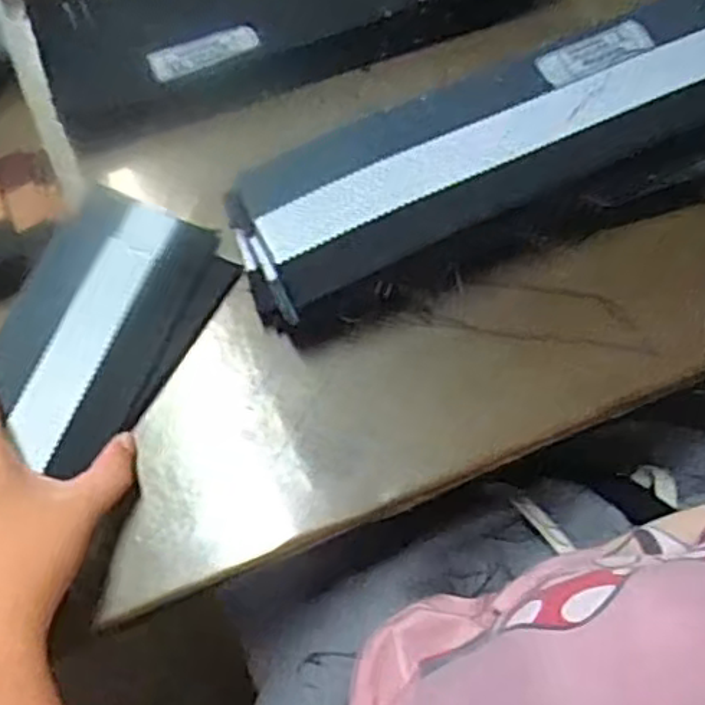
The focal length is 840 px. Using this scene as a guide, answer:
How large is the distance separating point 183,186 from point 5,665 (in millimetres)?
267

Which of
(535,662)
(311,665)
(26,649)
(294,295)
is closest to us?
(535,662)

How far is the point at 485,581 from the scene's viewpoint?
52.3 cm

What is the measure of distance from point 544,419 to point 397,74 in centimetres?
23.2

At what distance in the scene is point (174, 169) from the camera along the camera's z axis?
1.529 feet

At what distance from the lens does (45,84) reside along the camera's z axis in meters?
0.453

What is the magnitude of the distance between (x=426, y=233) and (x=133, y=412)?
174 millimetres

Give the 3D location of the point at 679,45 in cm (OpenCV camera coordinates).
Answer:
(17.2, -16.2, 45.3)

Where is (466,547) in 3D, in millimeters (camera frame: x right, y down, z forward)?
(72, 123, 532)

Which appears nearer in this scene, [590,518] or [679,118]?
[679,118]

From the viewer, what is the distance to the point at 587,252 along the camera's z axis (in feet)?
1.515

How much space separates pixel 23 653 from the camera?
1.022ft

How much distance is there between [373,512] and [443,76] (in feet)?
0.913

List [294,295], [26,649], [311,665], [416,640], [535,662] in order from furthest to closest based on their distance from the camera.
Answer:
1. [311,665]
2. [416,640]
3. [294,295]
4. [26,649]
5. [535,662]

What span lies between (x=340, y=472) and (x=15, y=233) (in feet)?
0.694

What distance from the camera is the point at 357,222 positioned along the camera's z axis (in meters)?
0.409

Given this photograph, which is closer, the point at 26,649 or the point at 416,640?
the point at 26,649

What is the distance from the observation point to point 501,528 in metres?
0.537

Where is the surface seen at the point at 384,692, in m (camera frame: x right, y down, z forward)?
(0.018, 0.189, 0.466)

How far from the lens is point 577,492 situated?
0.537 m

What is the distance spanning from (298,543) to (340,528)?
0.071ft

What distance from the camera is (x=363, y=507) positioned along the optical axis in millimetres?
416

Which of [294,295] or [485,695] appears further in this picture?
[294,295]
